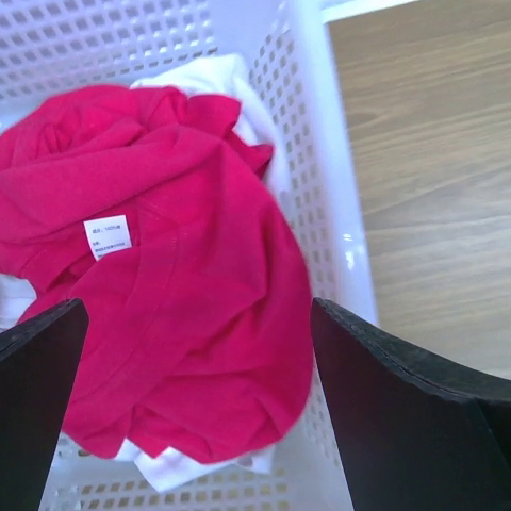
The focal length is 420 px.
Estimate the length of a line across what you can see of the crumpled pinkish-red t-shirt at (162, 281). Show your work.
Real size ≈ 26.4 cm
Opposite edges: (54, 97), (262, 450)
Size in pixels = √((262 − 54)² + (450 − 97)²) = 410 px
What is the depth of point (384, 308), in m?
0.285
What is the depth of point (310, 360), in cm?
23.1
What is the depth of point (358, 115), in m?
0.287
